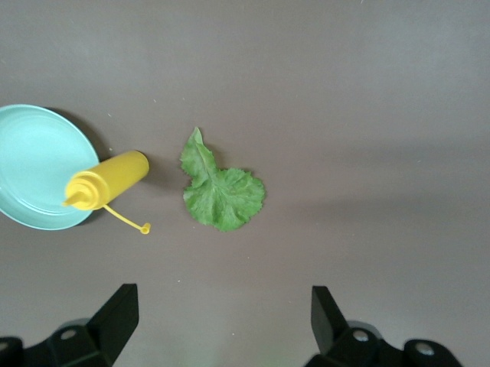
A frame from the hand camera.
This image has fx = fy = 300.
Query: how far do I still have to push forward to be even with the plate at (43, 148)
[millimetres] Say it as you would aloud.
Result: Three hundred eleven millimetres
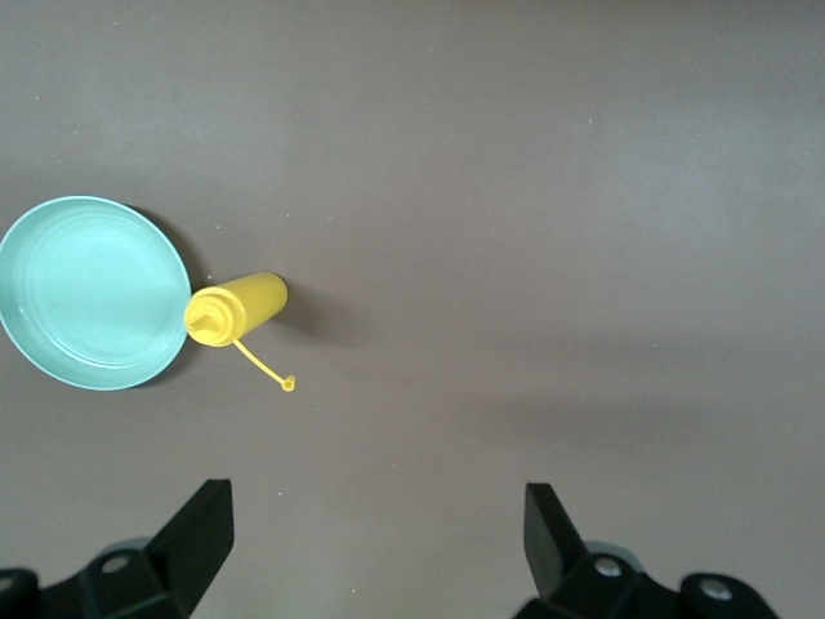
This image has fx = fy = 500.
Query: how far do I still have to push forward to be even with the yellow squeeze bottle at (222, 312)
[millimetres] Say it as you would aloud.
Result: Two hundred twenty-two millimetres
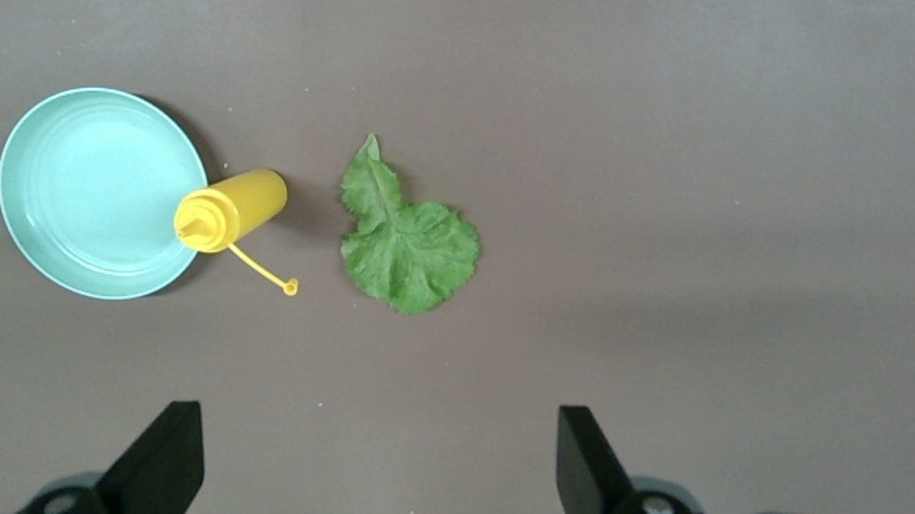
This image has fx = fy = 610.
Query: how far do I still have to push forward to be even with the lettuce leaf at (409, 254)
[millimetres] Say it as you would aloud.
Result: Four hundred seven millimetres
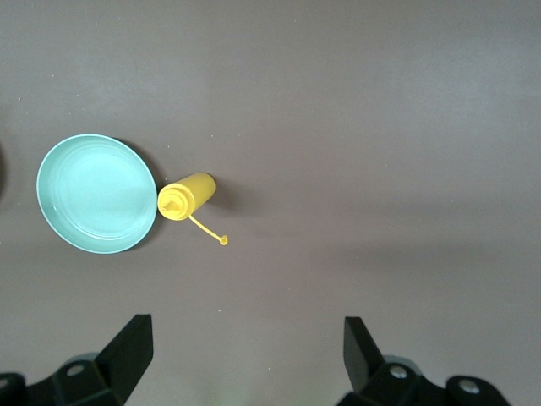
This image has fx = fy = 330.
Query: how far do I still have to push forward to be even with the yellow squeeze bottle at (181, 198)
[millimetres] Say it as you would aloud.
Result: Two hundred forty-five millimetres
